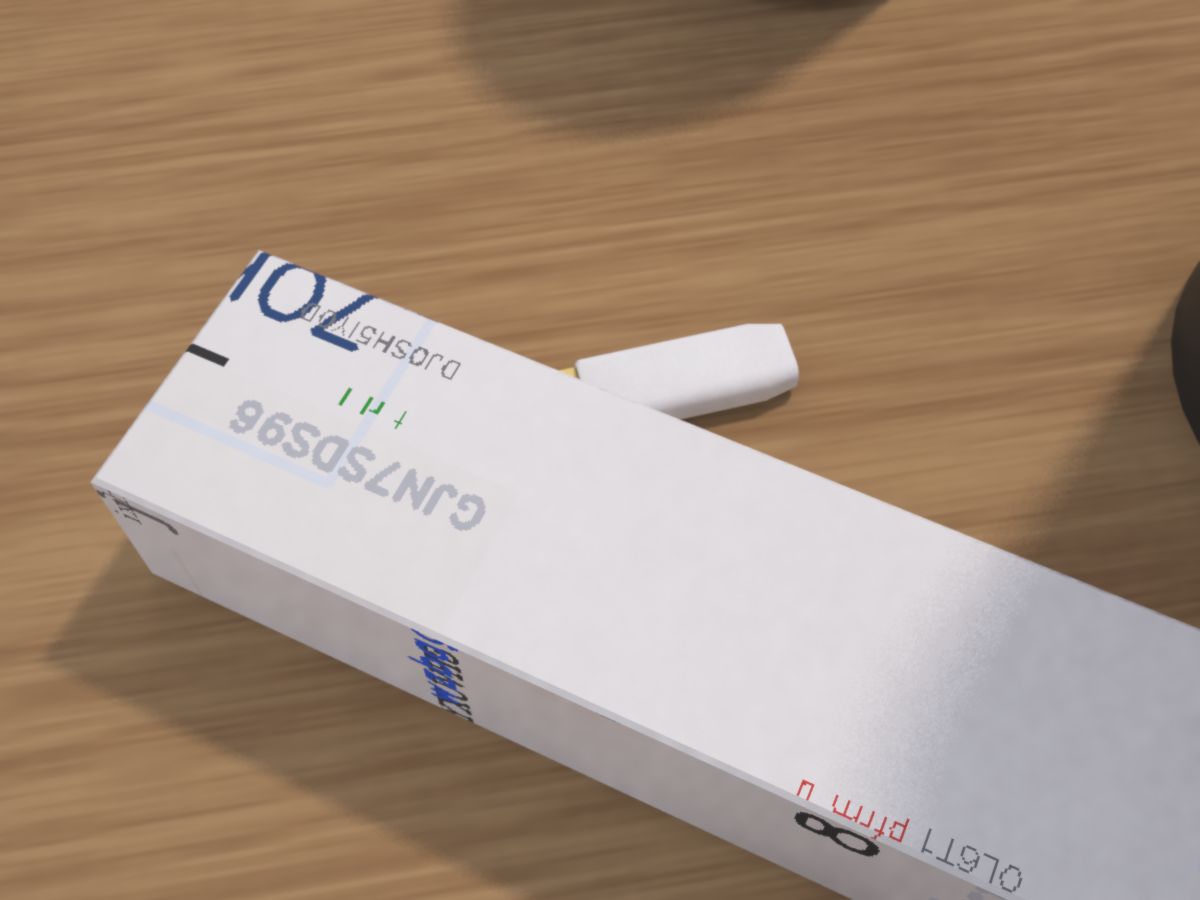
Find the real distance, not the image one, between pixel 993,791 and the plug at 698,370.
9.5 centimeters
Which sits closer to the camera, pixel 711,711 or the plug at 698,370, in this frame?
Pixel 711,711
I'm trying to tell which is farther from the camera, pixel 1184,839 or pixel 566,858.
Pixel 566,858
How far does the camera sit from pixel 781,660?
20.1 centimeters
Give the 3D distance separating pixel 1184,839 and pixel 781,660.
5.8 centimeters
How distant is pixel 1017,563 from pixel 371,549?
9.5 centimeters
